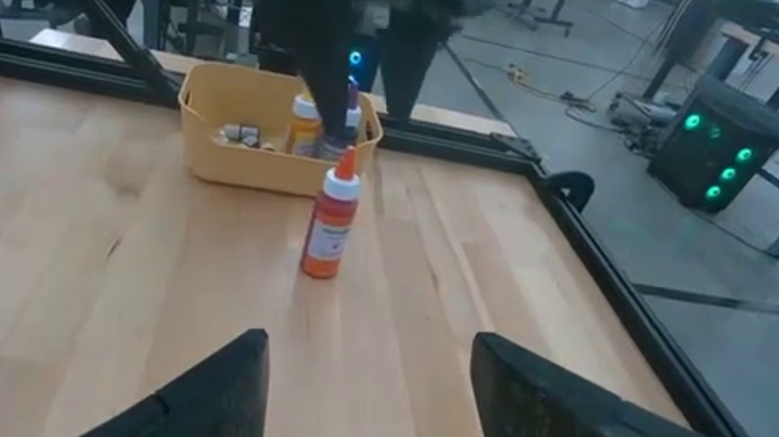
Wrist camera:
The along-axis distance from the fingertips to the red-capped food coloring bottle works out to 30.5 centimetres.
